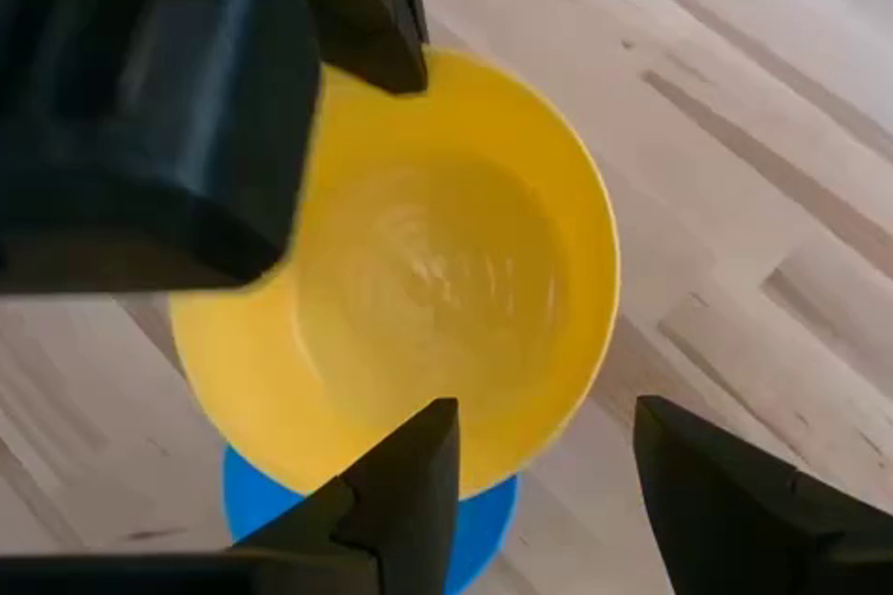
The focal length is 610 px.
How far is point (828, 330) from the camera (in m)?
0.28
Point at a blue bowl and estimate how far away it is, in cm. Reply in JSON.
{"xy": [259, 500], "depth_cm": 25.5}
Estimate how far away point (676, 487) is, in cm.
8.7
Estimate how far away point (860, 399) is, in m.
0.27
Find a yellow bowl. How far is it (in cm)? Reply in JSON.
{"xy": [439, 296], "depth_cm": 18.9}
